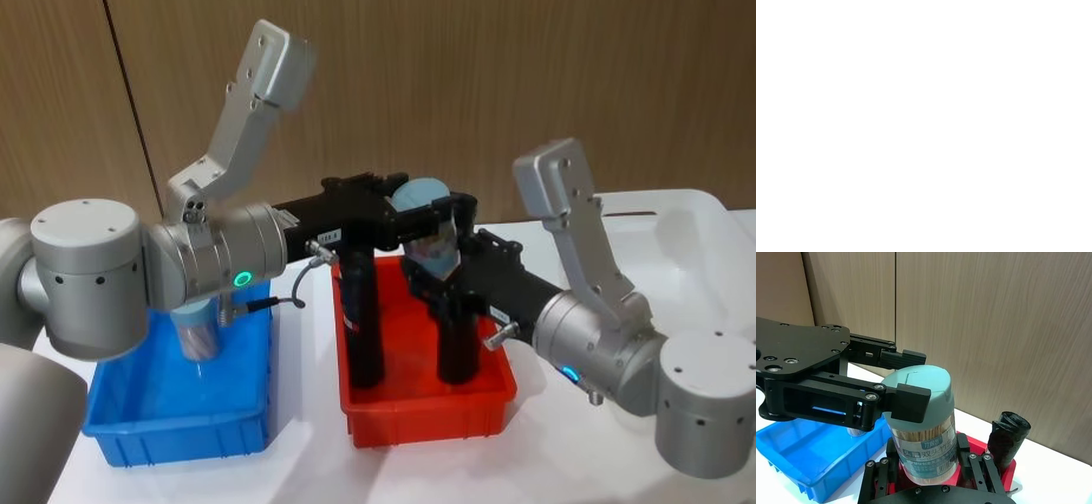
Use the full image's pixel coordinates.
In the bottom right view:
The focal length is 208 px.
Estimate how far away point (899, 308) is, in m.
0.58
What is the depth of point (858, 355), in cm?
15.9
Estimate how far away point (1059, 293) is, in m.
0.38
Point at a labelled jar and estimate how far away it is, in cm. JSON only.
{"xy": [923, 426], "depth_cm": 11.6}
